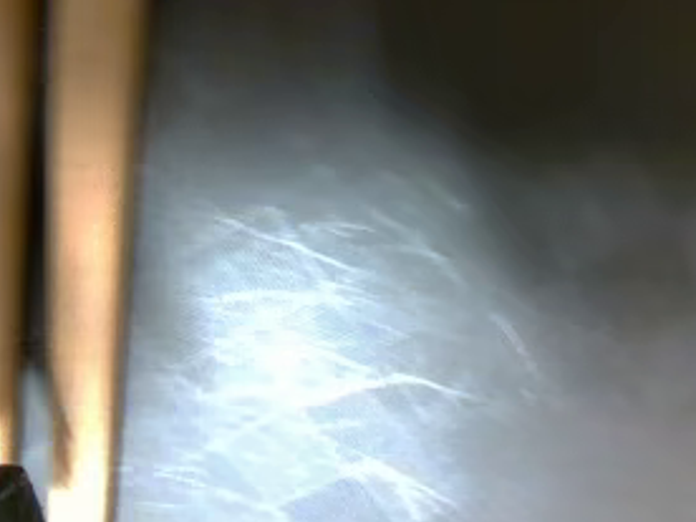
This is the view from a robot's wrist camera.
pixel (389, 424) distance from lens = 4.2 inches
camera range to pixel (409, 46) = 3.2 inches
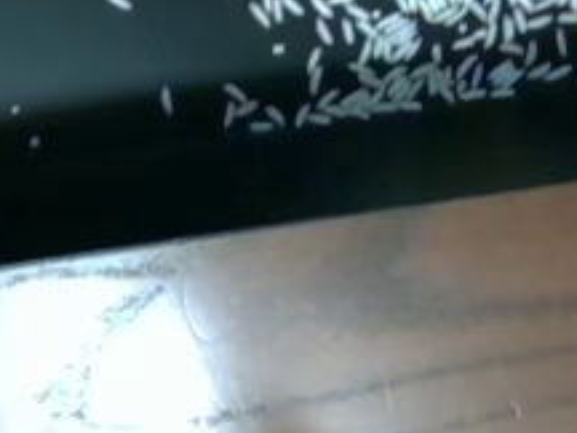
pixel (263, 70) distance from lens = 8.6 inches
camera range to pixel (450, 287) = 9.7 inches
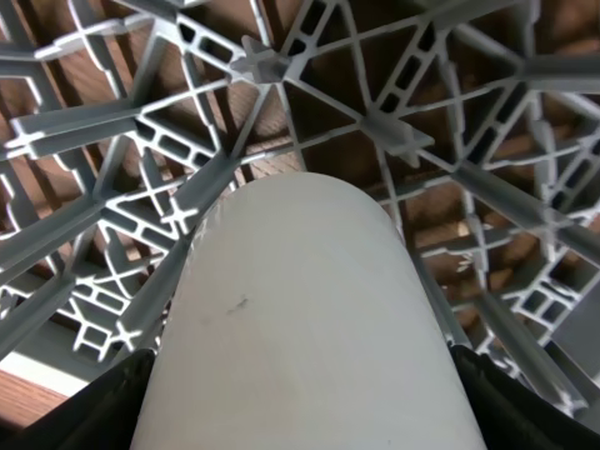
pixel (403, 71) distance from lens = 7.4 inches
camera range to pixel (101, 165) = 8.6 inches
